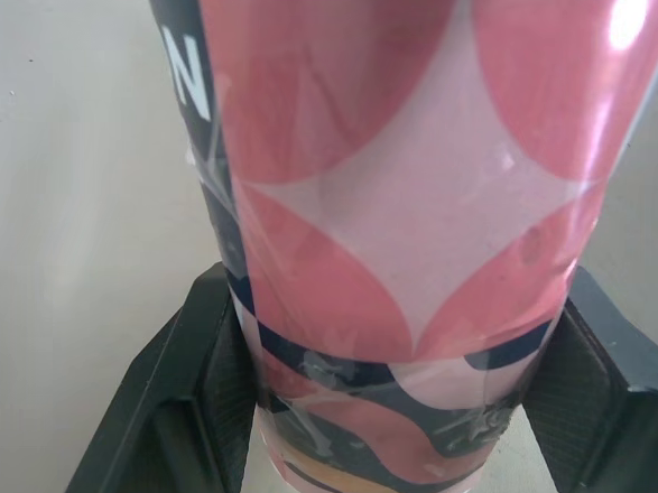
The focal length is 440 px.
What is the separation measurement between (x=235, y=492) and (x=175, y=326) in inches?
1.10

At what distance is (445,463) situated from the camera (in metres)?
0.069

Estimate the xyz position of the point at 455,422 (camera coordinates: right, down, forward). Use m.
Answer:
(0.018, 0.026, 0.064)

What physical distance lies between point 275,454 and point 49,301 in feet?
0.246

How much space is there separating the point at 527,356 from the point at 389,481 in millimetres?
30

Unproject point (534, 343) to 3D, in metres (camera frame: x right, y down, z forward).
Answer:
(0.029, 0.014, 0.061)

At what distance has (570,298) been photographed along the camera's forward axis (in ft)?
0.217

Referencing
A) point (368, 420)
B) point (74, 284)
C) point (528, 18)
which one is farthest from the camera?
point (74, 284)

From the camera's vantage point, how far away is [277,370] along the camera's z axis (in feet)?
0.211

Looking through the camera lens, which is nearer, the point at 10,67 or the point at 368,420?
the point at 368,420

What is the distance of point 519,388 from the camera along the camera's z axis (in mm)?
67

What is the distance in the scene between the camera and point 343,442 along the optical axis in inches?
2.61

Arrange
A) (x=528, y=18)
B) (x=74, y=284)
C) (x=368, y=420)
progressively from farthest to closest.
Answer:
(x=74, y=284)
(x=368, y=420)
(x=528, y=18)

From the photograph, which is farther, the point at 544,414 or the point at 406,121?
the point at 544,414

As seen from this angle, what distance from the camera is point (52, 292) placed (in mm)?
117

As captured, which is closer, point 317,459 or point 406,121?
point 406,121

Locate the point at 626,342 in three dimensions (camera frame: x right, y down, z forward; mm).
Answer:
(41, 13, 59)

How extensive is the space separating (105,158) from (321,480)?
110 mm

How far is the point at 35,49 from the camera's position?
14.6 cm

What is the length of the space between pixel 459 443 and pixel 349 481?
0.063 feet

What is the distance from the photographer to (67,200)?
0.128m

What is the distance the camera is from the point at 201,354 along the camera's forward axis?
0.200 feet
